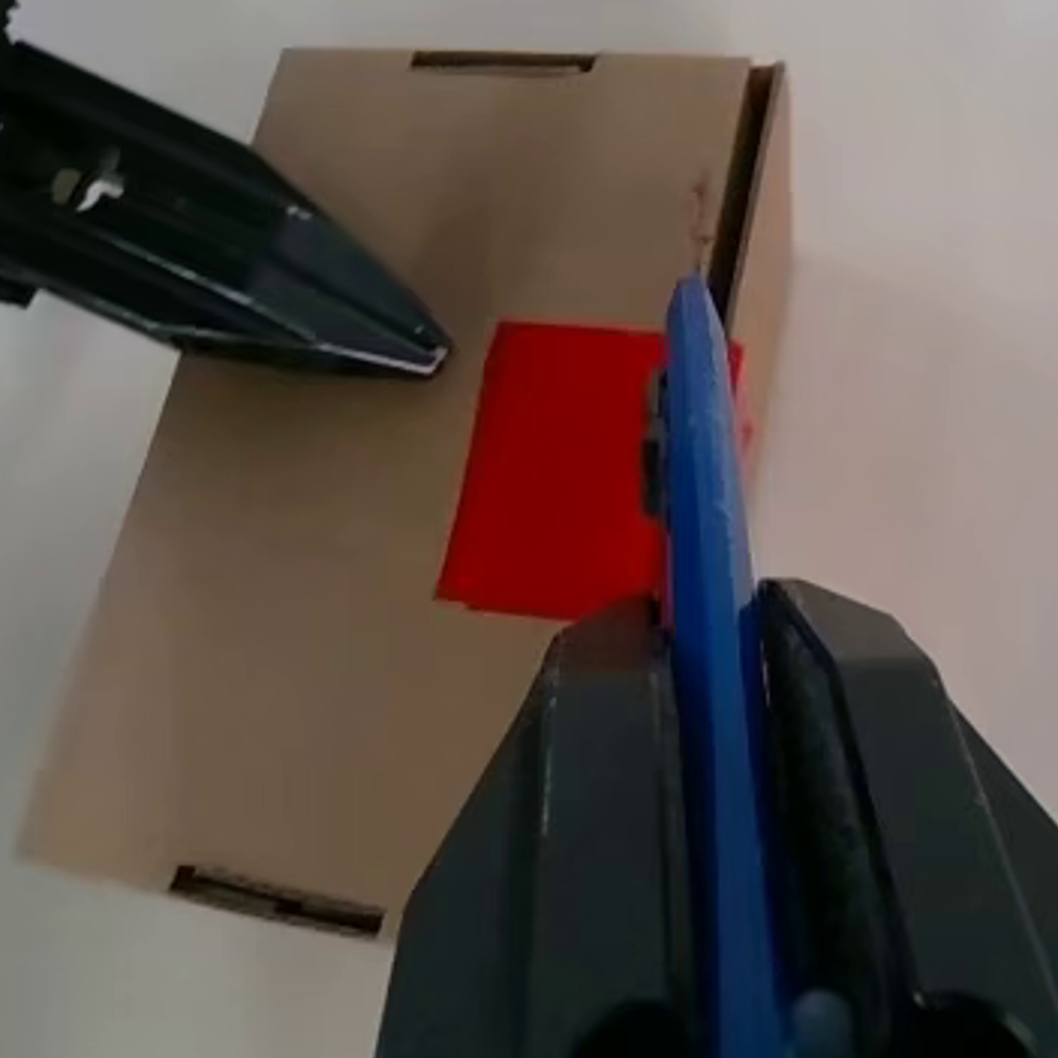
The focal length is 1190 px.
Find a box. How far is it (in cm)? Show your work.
Location: (287, 710)
Edges: (288, 917), (582, 58)
Span in the image = sqrt((582 - 288)**2 + (917 - 58)**2) = 908 px
Physical span ~ 13.7 cm
Distance = focal length * physical span / span in the image = 1190 * 13.7 / 908 = 18.0 cm
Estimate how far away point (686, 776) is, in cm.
7.3
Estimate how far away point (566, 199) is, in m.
0.183
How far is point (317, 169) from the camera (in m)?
0.194
